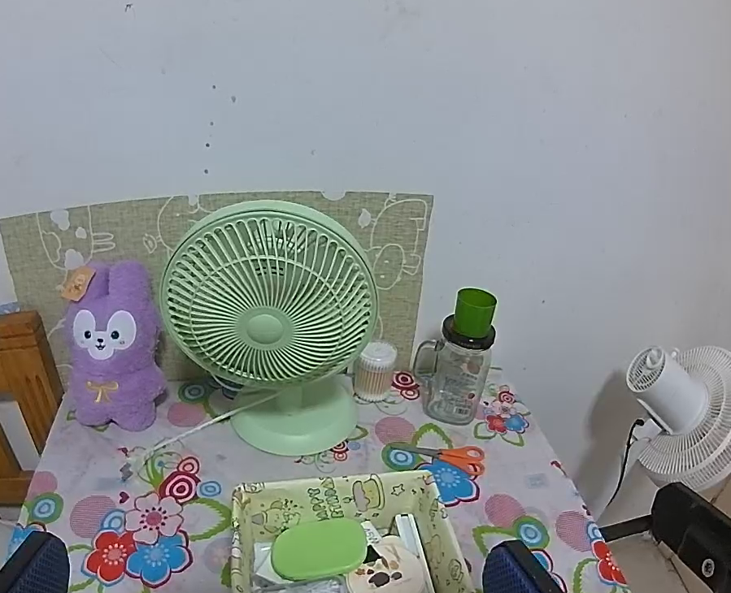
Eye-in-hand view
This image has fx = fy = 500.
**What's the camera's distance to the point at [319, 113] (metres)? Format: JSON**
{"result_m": 0.603}

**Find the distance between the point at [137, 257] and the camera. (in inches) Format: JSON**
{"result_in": 24.6}

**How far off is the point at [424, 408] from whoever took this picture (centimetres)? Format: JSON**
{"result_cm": 70.9}

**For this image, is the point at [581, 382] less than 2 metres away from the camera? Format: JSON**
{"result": true}

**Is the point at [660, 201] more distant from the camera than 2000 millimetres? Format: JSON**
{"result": false}

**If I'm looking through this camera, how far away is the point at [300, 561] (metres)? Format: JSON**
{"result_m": 0.409}

